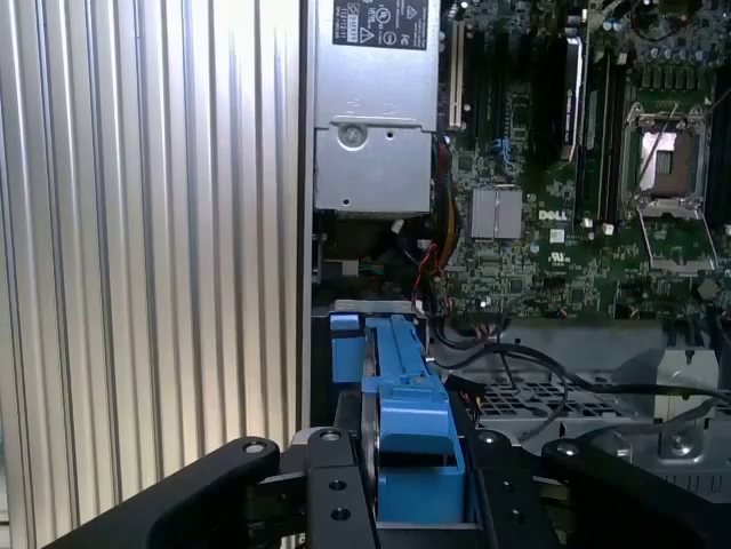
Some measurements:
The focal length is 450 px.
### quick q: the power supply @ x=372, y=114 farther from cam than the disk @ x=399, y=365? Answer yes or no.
Yes.

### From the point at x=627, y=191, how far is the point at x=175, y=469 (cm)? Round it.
49 cm.

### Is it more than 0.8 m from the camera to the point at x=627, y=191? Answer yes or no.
No.

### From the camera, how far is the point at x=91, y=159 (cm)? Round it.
39 cm.

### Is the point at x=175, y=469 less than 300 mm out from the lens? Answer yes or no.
No.

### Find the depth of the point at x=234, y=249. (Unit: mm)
405 mm.

